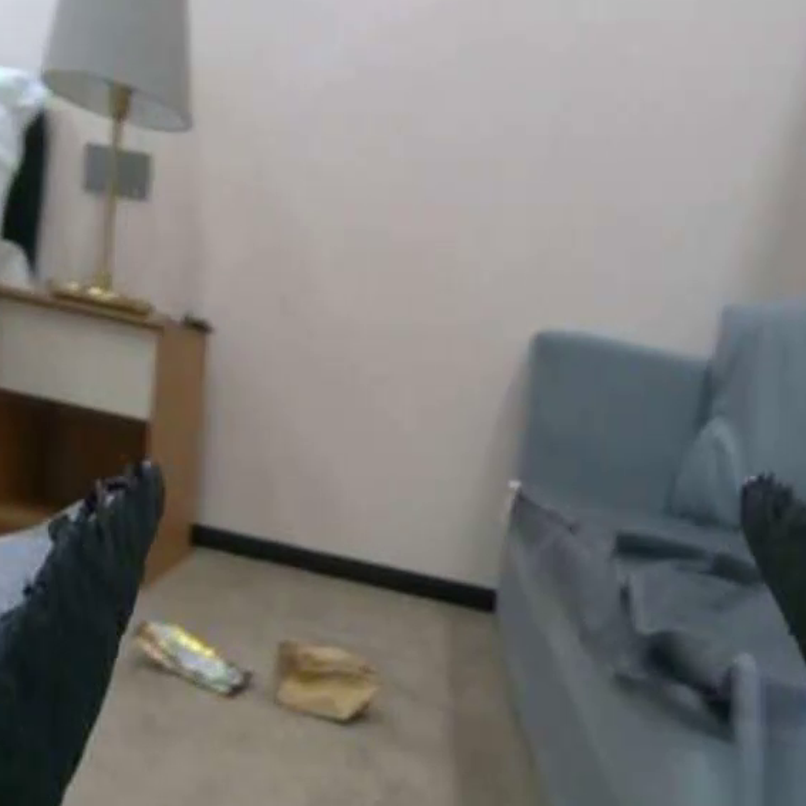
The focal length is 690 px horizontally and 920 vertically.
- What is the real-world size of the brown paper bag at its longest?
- 16.7 cm
